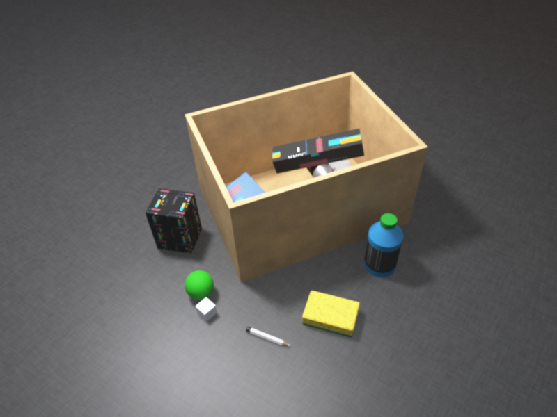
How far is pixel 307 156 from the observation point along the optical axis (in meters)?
0.99

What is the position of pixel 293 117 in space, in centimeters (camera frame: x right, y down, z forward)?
(3.5, -21.4, 112.6)

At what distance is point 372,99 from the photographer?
1046 mm

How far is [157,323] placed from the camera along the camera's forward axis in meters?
0.93

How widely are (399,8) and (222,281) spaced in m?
1.36

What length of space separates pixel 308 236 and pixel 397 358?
0.28 meters

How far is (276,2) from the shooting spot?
74.51 inches

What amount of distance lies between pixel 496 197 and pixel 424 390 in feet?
1.73

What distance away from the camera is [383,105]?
1.02 meters

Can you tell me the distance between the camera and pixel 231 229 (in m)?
0.88

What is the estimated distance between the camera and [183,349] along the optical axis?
2.915 feet

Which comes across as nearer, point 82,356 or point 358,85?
point 82,356

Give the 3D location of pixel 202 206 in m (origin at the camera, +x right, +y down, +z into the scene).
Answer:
(-0.178, -0.004, 1.138)

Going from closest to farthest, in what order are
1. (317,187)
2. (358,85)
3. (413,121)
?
(317,187), (358,85), (413,121)

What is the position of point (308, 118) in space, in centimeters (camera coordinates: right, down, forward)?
(7.0, -21.4, 114.6)

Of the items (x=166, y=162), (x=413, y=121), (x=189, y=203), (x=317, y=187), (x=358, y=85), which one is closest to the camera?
(x=317, y=187)

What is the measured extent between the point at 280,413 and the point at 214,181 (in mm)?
425

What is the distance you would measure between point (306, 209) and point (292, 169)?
14.0cm

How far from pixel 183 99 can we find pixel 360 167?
2.471 feet

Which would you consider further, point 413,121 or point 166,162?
point 413,121

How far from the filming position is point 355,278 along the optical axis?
0.98 metres

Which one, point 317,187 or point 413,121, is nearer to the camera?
point 317,187

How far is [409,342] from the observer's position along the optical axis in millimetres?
883
